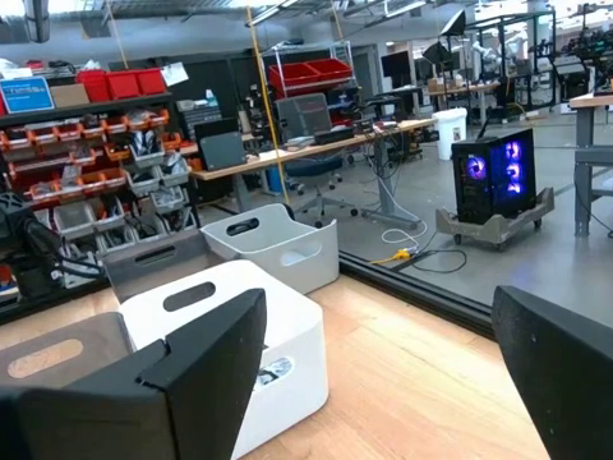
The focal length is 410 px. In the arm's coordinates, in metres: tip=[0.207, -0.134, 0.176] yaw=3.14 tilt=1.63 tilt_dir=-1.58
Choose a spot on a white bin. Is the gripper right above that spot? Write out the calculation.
White bin: pixel (291, 248)
Going straight down, the gripper lands: below the image
Gap right in the image ≈ -0.090 m
Gap up in the image ≈ 0.389 m
Image right, in the arm's axes = (cos(yaw), sin(yaw)) = (cos(3.14), sin(3.14)) = (-1.000, 0.002)
Image up, in the arm's axes = (-sin(yaw), cos(yaw)) = (-0.002, -1.000)
Move = gap right × image right + gap up × image up = -0.090 × (-1.000, 0.002) + 0.389 × (-0.002, -1.000) = (0.089, -0.389) m
Goal = tip + move = (0.207, -0.134) + (0.089, -0.389) = (0.296, -0.523) m
Distance to move = √(0.089² + (-0.389)²) = 0.399 m
Lined up (within 0.02 m)? 0.399 ≥ 0.02, so no
